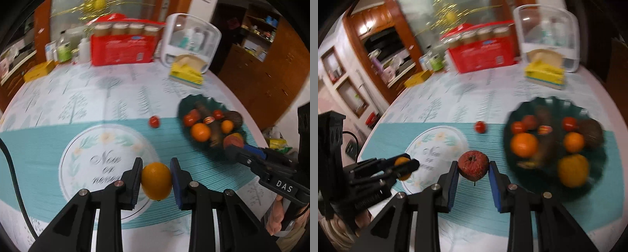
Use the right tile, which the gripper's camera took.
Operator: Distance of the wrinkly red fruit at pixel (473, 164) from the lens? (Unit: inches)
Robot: about 4.3 inches
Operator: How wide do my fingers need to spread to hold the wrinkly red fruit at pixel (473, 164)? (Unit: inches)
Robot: about 1.2 inches
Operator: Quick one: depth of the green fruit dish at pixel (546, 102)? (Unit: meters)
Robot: about 0.241 meters
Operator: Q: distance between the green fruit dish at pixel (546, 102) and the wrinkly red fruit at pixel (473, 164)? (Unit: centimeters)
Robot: about 24.5 centimeters
